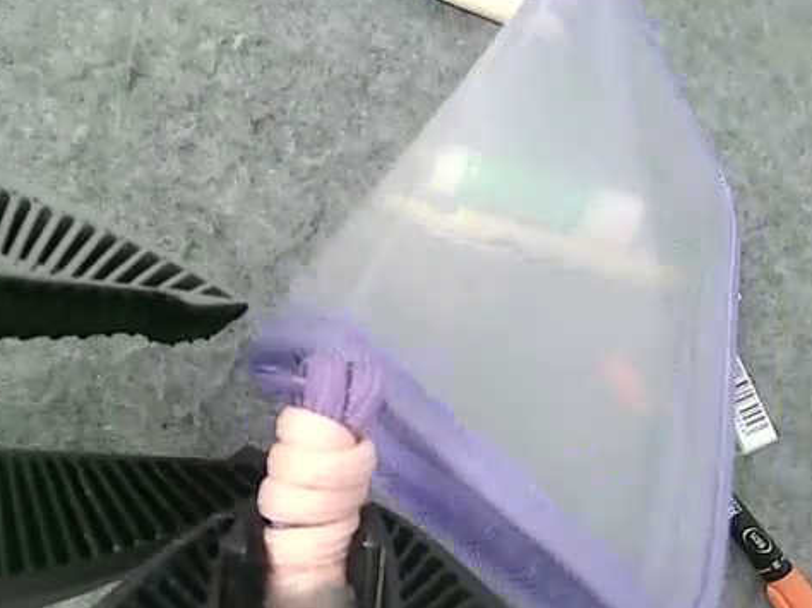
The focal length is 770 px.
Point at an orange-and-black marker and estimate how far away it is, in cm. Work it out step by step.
Pixel: (792, 595)
Edge pixels: (769, 600), (802, 573)
Size in pixels = sqrt((802 - 769)**2 + (600 - 573)**2) = 43 px
Physical size ~ 1.5 cm
Depth = focal length * physical size / size in pixels = 770 * 1.5 / 43 = 26.9 cm
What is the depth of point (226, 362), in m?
0.271
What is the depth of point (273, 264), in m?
0.278
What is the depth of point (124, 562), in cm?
11.7
